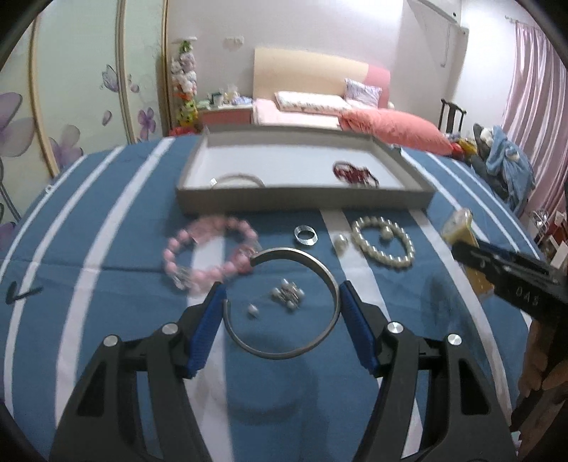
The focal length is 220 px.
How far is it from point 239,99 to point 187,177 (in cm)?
192.5

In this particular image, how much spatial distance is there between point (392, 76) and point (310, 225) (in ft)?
8.816

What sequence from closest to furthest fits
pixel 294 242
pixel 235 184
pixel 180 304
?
pixel 180 304
pixel 294 242
pixel 235 184

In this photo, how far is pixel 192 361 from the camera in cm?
5.9

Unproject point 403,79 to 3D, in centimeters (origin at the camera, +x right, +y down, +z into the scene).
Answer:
(143.1, -182.0, 183.1)

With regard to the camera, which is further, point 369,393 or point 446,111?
point 446,111

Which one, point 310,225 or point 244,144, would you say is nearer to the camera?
point 310,225

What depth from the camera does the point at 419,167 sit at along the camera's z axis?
0.390 meters

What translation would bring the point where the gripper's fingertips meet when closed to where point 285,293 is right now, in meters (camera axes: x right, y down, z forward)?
(0.002, 0.013, 0.034)

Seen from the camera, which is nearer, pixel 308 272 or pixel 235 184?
pixel 308 272

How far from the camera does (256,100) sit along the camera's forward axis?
72.32 inches

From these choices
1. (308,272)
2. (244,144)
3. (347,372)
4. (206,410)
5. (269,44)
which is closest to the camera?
(206,410)

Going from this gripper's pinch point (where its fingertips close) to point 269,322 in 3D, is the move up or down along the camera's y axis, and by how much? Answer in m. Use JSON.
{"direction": "down", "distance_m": 0.031}

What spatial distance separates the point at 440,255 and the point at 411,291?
79 mm

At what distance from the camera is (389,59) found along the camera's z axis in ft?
5.459

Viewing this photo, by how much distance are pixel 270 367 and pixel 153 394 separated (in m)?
0.102

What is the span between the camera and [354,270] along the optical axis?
0.189 metres

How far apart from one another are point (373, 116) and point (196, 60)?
1.731 m

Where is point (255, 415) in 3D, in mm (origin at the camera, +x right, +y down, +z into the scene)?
(-18, 115, 100)

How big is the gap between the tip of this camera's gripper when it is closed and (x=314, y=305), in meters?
0.046

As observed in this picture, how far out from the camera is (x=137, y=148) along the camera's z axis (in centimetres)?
36.0

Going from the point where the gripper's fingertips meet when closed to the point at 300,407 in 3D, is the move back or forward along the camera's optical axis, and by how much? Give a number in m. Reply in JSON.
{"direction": "back", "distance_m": 0.025}

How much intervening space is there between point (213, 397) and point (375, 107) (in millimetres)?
2494

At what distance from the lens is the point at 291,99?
5.334ft

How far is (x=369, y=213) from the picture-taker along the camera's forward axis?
251 millimetres

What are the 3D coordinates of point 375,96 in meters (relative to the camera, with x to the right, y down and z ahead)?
(0.975, -1.442, 1.841)

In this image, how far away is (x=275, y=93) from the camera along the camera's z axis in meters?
1.794
